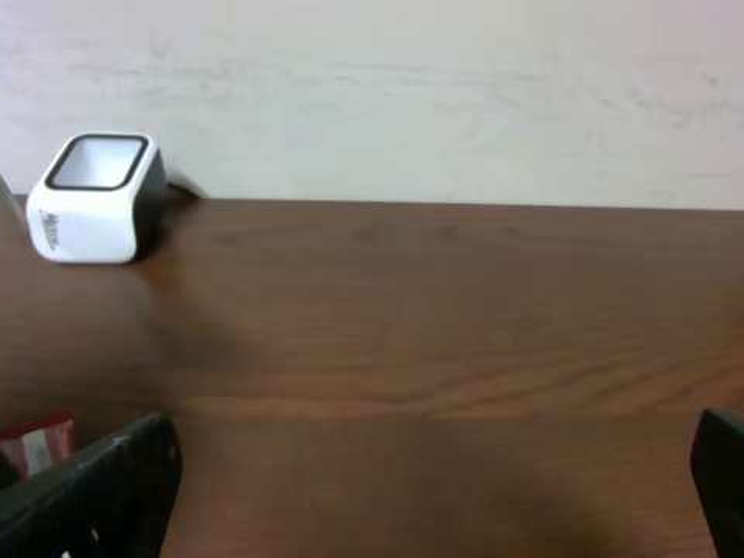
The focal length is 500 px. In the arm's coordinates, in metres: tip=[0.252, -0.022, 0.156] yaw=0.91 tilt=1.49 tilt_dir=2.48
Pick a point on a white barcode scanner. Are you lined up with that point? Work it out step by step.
White barcode scanner: at (98, 200)
Going straight down, the gripper lands: below the image
Offset right in the image ≈ -0.272 m
Offset up in the image ≈ 0.323 m
Image right, in the arm's axes = (cos(yaw), sin(yaw)) = (cos(0.91), sin(0.91)) = (0.614, 0.790)
Image up, in the arm's axes = (-sin(yaw), cos(yaw)) = (-0.790, 0.614)
Move = offset right × image right + offset up × image up = -0.272 × (0.614, 0.790) + 0.323 × (-0.790, 0.614) = (-0.422, -0.017) m
Goal = tip + move = (0.252, -0.022) + (-0.422, -0.017) = (-0.170, -0.039) m
Length of the move = √((-0.422)² + (-0.017)²) = 0.422 m
Lined up (within 0.02 m)? 0.422 ≥ 0.02, so no
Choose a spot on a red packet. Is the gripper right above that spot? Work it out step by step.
Red packet: at (36, 444)
Going straight down, the gripper lands: below the image
Offset right in the image ≈ -0.201 m
Offset up in the image ≈ 0.116 m
Image right, in the arm's axes = (cos(yaw), sin(yaw)) = (cos(0.91), sin(0.91)) = (0.614, 0.790)
Image up, in the arm's axes = (-sin(yaw), cos(yaw)) = (-0.790, 0.614)
Move = offset right × image right + offset up × image up = -0.201 × (0.614, 0.790) + 0.116 × (-0.790, 0.614) = (-0.215, -0.088) m
Goal = tip + move = (0.252, -0.022) + (-0.215, -0.088) = (0.037, -0.110) m
Length of the move = √((-0.215)² + (-0.088)²) = 0.232 m
Lined up (within 0.02 m)? 0.232 ≥ 0.02, so no
